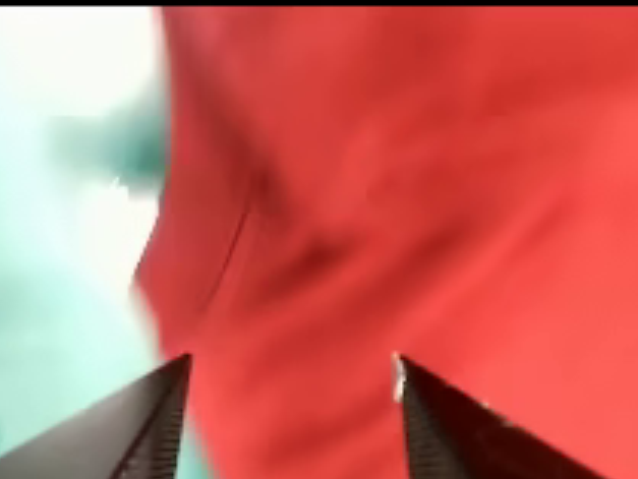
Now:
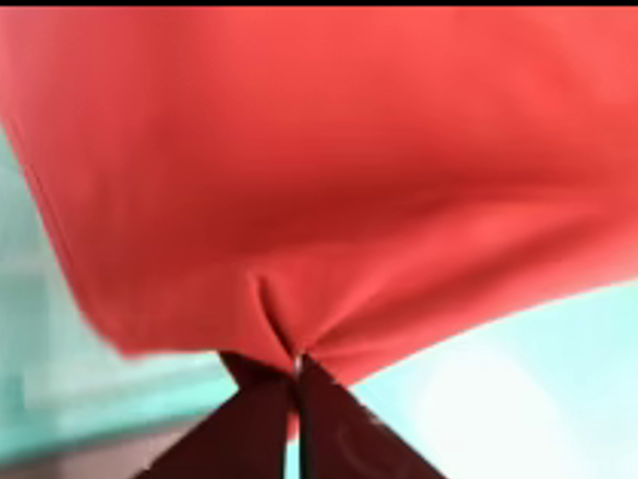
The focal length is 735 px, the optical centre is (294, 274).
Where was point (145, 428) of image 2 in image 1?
out of view
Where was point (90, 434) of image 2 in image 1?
out of view
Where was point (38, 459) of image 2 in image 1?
out of view
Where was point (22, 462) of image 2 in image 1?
out of view
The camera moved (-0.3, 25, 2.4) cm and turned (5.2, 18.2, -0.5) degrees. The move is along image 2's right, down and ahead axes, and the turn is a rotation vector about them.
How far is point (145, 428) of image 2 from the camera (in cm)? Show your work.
Match in image 1: out of view, so can't triangulate
Estimated depth ≈ 32.7 cm
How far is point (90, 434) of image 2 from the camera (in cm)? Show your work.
Match in image 1: out of view, so can't triangulate
Estimated depth ≈ 31.8 cm
